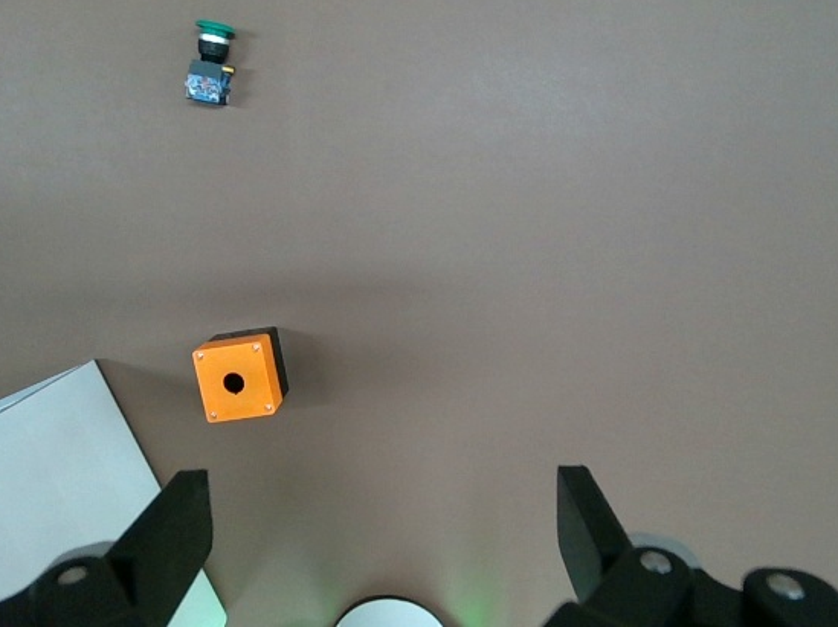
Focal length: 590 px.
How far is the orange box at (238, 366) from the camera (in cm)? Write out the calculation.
Real size: about 8.8 cm
Edge pixels: (232, 333), (249, 417)
Size in the image = sqrt((249 - 232)^2 + (417 - 333)^2) = 86 px
Distance from the camera = focal length * real size / size in the image = 590 * 8.8 / 86 = 60.4 cm
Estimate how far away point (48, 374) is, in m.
0.670
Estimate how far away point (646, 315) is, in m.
0.645
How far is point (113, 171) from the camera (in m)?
0.633
